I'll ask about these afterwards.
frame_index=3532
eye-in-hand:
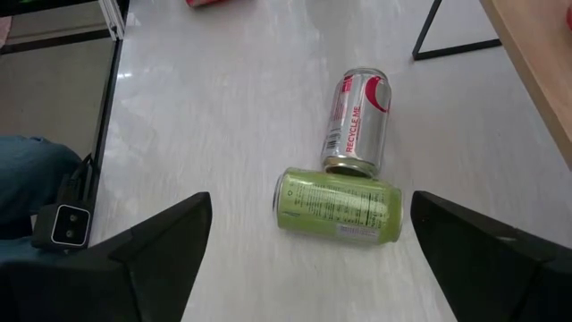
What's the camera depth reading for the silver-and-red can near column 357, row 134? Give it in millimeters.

About 295 mm

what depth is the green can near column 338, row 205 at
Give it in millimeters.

About 271 mm

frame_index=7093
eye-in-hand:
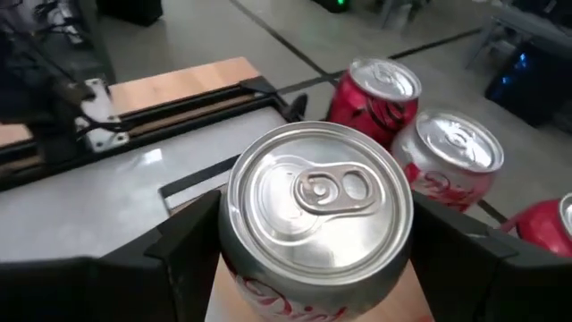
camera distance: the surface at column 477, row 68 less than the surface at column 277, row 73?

No

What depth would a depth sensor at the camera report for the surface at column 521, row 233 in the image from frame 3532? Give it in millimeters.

About 71 mm

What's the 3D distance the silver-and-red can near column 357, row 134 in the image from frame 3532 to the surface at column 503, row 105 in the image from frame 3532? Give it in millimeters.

About 209 mm

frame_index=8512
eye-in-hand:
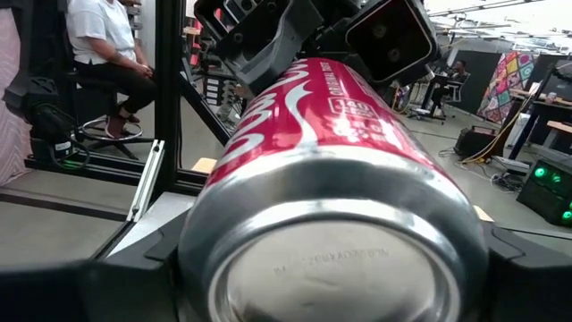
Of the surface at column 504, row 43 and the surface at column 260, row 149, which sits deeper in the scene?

The surface at column 504, row 43

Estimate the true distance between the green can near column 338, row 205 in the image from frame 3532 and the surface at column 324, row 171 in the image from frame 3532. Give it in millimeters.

About 43 mm

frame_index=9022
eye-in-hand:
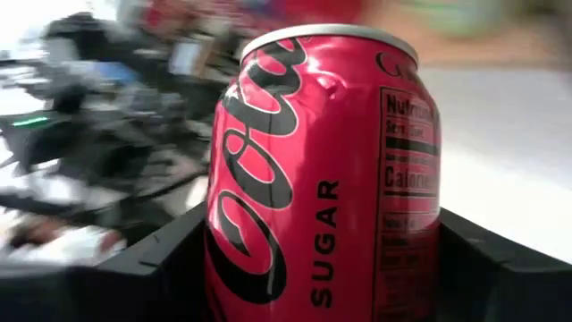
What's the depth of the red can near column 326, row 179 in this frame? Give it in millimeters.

About 62 mm

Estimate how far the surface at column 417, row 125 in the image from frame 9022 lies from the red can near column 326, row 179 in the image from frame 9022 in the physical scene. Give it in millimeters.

About 27 mm

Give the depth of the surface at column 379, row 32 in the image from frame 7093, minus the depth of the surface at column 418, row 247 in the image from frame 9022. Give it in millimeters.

2805 mm

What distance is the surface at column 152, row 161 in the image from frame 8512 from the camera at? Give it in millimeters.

About 525 mm

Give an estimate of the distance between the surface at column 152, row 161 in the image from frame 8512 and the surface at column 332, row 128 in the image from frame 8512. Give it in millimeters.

About 524 mm

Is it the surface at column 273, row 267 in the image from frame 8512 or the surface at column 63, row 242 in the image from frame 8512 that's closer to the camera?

The surface at column 273, row 267 in the image from frame 8512

